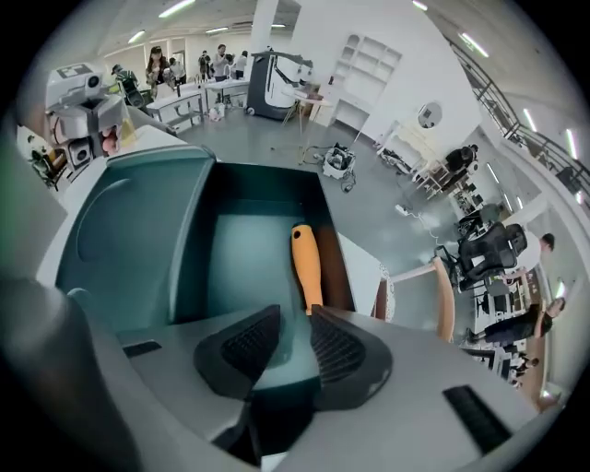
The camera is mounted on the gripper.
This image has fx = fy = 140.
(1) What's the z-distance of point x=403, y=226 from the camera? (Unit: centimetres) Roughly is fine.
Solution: About 147 centimetres.
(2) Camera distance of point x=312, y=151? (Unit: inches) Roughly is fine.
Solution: About 63 inches.
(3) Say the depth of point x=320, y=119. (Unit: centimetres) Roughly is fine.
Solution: About 211 centimetres.
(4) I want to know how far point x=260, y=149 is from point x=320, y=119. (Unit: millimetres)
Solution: About 1630 millimetres.
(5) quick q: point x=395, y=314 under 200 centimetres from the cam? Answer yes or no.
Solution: Yes.
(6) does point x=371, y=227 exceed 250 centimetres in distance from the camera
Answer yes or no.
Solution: No.
